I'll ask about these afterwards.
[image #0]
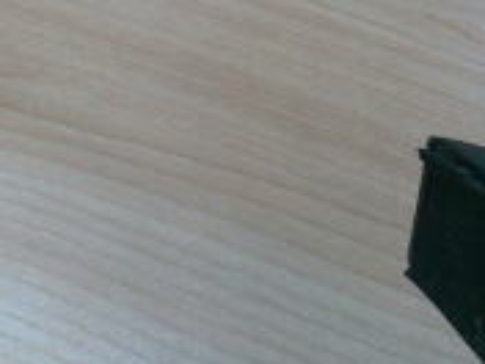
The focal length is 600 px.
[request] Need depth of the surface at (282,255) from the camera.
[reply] around 7.0 in
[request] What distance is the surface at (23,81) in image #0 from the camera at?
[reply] around 8.0 in
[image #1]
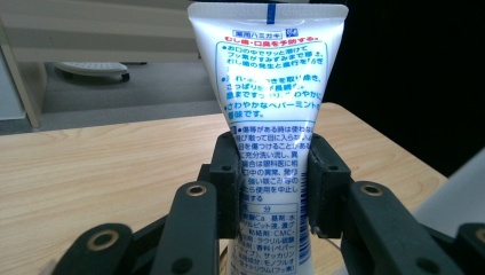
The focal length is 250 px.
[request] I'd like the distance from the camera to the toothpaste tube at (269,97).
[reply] around 3.5 in
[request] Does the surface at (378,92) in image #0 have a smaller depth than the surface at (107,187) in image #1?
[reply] yes
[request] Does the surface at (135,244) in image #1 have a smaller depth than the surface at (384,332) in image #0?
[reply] yes
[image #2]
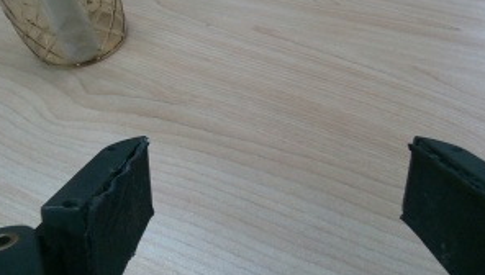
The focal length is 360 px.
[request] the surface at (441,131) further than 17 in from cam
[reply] no
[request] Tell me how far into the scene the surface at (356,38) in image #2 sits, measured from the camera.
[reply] around 10.1 in
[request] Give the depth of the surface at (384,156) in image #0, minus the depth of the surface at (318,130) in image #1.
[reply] -9.2 in
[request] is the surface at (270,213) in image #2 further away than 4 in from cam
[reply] yes
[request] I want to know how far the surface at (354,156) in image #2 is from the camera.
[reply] around 7.6 in
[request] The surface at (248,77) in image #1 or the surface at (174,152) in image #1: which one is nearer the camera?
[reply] the surface at (248,77) in image #1
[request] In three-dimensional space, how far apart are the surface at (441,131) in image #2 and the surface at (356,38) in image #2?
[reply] around 3.7 in
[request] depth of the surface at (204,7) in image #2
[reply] around 11.4 in
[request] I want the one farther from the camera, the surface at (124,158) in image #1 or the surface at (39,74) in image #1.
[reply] the surface at (39,74) in image #1
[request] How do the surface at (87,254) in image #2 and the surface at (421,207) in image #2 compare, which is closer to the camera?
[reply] the surface at (87,254) in image #2
